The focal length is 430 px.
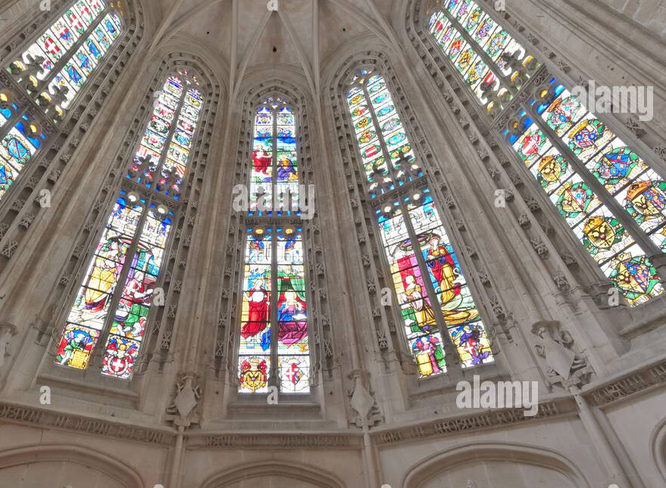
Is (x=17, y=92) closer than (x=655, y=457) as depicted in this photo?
No

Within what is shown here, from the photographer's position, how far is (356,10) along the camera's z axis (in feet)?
49.9

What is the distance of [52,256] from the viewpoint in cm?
796

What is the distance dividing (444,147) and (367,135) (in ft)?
9.76

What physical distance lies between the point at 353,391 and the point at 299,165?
735 cm

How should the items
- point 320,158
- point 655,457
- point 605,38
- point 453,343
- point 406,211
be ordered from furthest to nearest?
point 320,158
point 406,211
point 453,343
point 605,38
point 655,457

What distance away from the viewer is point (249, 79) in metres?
15.6

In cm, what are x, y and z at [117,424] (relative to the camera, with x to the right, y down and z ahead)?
(-372, 309, 706)

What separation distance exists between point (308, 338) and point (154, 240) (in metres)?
4.49

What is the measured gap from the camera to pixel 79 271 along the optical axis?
328 inches

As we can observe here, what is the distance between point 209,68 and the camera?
49.3 ft

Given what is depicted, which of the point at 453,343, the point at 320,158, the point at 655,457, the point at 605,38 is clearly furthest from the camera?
the point at 320,158

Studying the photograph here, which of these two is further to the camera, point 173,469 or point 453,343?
point 453,343

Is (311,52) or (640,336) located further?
(311,52)

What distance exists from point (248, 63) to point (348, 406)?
12566 millimetres

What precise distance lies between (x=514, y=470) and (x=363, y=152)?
8845 millimetres

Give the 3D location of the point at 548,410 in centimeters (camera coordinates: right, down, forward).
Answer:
(325, 257, 733)

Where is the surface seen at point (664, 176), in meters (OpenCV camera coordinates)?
(4.77, -1.00, 7.11)

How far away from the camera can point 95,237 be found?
355 inches

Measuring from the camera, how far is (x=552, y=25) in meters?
8.14

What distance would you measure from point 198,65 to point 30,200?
9048 millimetres

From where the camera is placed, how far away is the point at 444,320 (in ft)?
30.9

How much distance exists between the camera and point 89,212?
9027 millimetres
